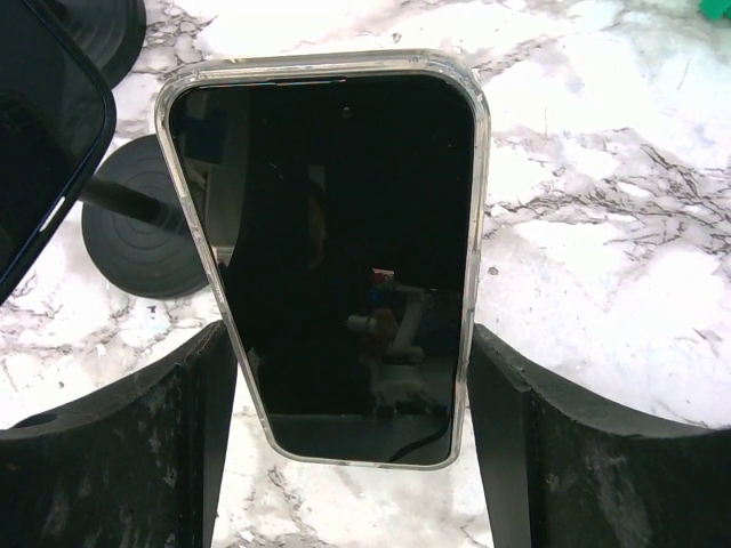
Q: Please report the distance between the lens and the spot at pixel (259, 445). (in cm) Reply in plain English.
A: The depth is 28.2 centimetres.
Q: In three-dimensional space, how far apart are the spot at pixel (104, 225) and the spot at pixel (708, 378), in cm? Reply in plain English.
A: Somewhere around 38.0 centimetres.
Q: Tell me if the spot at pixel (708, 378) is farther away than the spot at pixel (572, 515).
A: Yes.
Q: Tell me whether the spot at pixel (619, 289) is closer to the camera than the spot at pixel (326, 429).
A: No.
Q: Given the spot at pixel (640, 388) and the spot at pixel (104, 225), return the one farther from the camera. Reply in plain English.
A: The spot at pixel (104, 225), I'd say.
